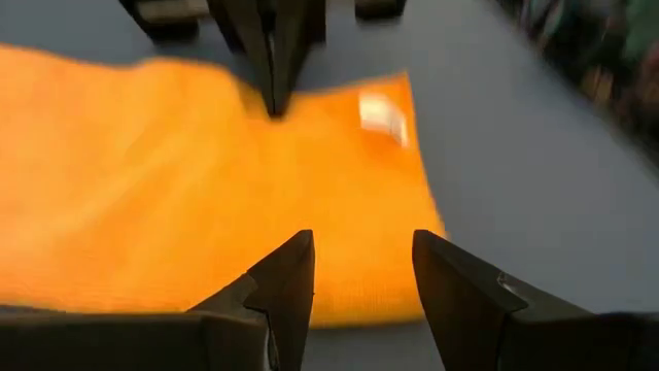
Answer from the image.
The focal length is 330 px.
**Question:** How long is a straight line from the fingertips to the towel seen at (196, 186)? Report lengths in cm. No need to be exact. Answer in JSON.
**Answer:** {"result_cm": 11}

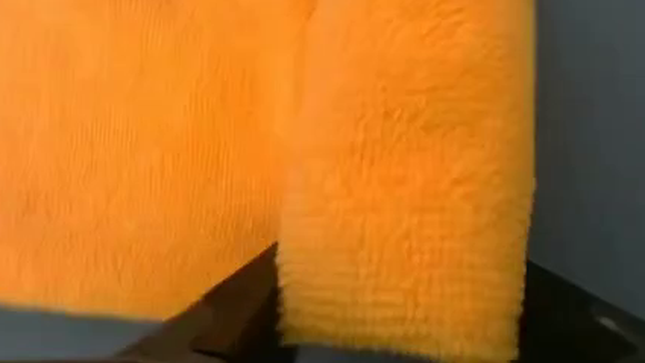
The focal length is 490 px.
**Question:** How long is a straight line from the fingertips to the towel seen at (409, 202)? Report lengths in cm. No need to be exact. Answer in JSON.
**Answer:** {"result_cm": 4}

